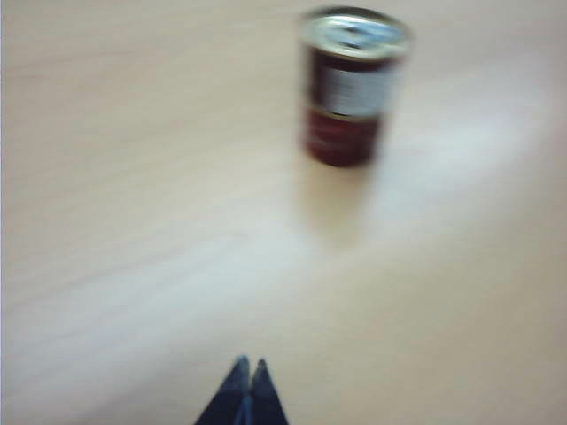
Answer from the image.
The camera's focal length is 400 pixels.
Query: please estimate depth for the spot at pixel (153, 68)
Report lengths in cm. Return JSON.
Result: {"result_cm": 32.4}
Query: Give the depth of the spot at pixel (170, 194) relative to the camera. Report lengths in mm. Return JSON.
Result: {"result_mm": 235}
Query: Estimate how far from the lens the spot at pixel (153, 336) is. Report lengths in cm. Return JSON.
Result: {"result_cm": 17.9}
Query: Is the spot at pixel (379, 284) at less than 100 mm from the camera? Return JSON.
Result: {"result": false}
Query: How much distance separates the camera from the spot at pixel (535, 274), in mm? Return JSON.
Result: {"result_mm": 211}
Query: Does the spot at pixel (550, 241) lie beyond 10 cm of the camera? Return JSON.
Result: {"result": true}
